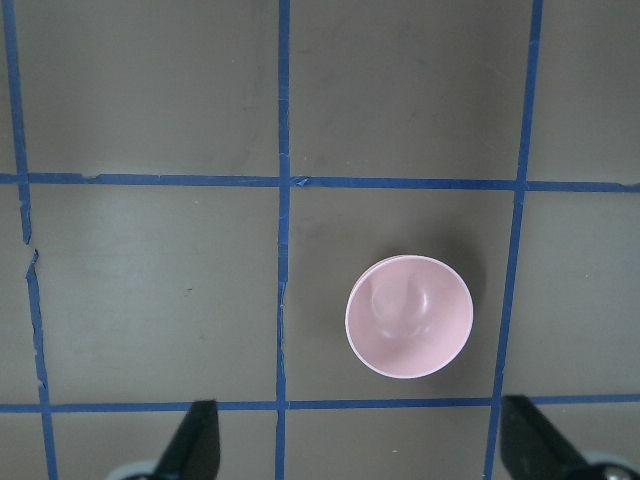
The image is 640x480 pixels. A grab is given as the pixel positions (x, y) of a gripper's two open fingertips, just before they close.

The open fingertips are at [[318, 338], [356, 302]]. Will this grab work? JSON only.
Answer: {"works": false, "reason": "off_balance"}

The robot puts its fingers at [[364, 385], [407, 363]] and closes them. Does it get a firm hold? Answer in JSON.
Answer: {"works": false, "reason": "finger_hits_object"}

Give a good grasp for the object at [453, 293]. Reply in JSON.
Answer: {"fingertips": [[352, 367], [388, 331]]}

